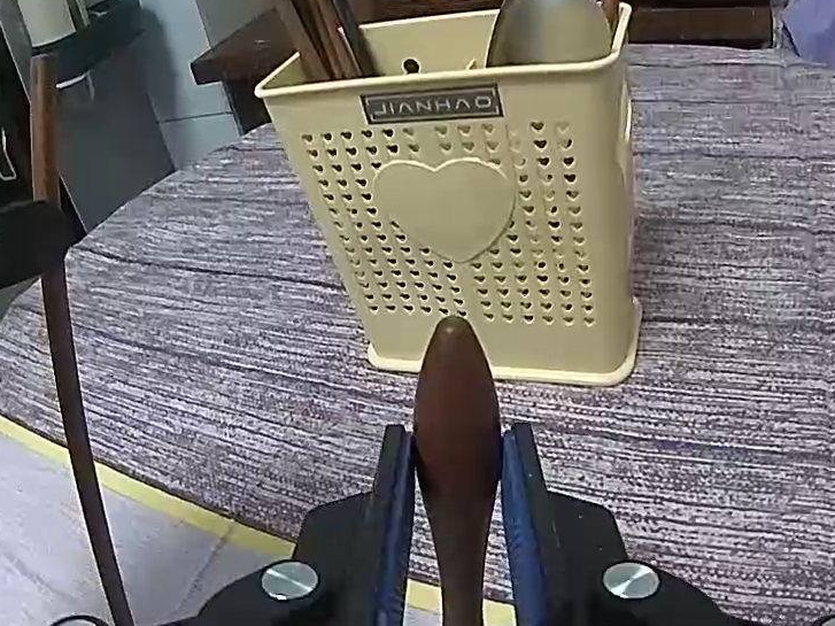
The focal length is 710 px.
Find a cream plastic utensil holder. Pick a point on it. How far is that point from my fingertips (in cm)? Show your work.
Where the fingertips would meet: pixel (463, 462), depth ≈ 12.9 cm
Cream plastic utensil holder: pixel (470, 192), depth ≈ 26.3 cm
Forward = object depth - fingertip depth = 26.3 - 12.9 = 13.4 cm
Right of the fingertips ≈ 0.4 cm
Down from the fingertips ≈ -6.5 cm
Distance = sqrt(forward^2 + right^2 + down^2) = sqrt(13.4^2 + 0.4^2 + (-6.5)^2) = 14.9 cm
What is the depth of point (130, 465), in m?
0.324
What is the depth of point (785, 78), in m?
0.515
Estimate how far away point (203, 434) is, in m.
0.334
